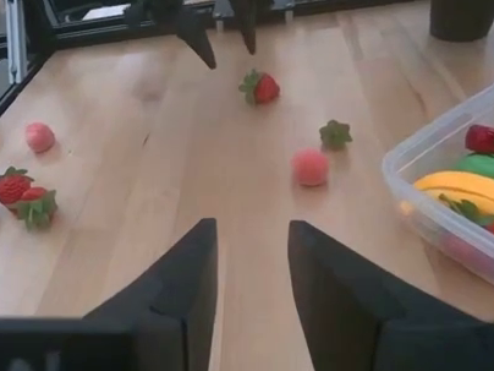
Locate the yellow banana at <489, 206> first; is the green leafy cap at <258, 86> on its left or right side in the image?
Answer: left
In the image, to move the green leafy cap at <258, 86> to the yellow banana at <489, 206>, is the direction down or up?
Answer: down
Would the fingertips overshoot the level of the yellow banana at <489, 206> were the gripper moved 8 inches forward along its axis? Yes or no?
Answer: yes
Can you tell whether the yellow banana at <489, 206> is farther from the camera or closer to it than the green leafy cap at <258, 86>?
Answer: closer
